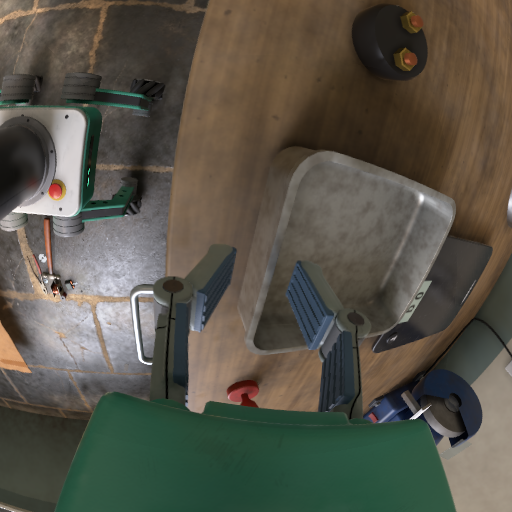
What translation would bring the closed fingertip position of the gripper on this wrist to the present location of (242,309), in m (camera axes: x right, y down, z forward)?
(-0.012, 0.024, 0.047)

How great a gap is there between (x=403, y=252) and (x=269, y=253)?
154 millimetres

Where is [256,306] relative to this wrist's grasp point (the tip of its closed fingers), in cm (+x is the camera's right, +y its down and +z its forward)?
(-0.3, 1.5, 1.6)

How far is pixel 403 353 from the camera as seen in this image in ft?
1.226

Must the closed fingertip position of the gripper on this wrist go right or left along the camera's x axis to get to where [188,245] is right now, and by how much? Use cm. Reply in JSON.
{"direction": "left", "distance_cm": 4.5}

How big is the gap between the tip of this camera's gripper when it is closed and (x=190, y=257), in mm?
57

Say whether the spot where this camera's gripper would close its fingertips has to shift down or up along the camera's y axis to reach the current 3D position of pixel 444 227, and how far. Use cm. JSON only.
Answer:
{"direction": "up", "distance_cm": 3.6}

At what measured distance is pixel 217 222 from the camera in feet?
0.499

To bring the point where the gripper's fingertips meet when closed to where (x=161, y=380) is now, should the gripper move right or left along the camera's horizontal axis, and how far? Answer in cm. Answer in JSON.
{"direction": "left", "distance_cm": 2.9}

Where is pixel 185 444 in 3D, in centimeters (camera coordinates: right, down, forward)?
(-1.1, 3.0, 3.2)

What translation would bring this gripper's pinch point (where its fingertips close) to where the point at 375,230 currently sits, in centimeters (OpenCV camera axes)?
(9.4, -3.4, 6.6)

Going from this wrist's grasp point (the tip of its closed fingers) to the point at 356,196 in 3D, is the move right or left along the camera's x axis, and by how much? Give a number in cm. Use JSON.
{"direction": "right", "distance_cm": 6.9}

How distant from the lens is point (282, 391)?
0.295 metres

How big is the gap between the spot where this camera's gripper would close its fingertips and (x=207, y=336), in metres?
0.101

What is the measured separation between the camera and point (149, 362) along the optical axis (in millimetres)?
312

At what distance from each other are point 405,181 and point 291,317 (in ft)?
0.441

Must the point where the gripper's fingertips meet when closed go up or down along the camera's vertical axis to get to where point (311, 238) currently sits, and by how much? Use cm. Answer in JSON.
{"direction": "up", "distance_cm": 2.5}

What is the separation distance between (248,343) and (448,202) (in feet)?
0.580

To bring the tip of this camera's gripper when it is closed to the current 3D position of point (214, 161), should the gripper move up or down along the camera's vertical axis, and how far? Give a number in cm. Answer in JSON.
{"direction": "up", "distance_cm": 6.5}

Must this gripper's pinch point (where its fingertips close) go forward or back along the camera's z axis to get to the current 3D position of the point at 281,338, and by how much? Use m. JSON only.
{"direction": "forward", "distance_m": 0.054}
